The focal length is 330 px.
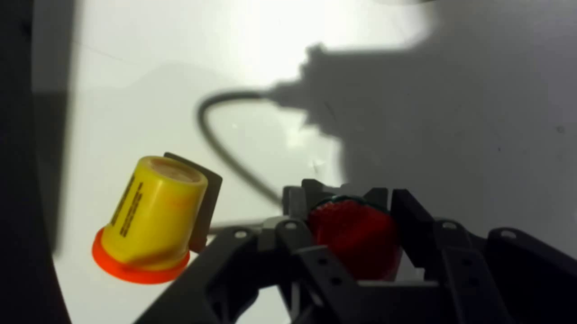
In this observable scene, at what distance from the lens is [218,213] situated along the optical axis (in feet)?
0.674

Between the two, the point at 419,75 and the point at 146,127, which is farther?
the point at 146,127

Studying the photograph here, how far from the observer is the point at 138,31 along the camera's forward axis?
0.584 feet

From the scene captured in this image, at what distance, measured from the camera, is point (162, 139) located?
195 mm

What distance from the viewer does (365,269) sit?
0.132 meters

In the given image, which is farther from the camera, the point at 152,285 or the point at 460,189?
the point at 152,285

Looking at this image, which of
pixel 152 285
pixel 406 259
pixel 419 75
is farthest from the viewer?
pixel 152 285

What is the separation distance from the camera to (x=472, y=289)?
8.5 centimetres

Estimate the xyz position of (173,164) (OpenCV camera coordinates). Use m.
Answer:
(-0.065, 0.001, 0.185)

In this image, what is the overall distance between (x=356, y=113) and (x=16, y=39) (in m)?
0.193

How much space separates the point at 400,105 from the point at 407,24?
38 mm

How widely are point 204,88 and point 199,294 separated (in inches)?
4.83

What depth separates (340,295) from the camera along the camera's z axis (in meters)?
0.082

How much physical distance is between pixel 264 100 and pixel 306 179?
0.050 meters

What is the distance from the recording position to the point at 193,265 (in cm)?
10.1

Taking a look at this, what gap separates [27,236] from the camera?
219 millimetres

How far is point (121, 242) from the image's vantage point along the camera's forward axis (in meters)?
0.166

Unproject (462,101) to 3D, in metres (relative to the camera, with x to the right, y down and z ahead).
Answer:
(0.086, -0.031, 0.164)

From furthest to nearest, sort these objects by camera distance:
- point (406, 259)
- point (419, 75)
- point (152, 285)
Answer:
1. point (152, 285)
2. point (406, 259)
3. point (419, 75)

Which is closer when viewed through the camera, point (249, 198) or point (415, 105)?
point (415, 105)

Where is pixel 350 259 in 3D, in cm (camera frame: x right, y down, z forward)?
(2.4, 3.8, 13.0)

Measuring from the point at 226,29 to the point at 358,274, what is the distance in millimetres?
134

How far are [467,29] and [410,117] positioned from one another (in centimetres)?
4.7
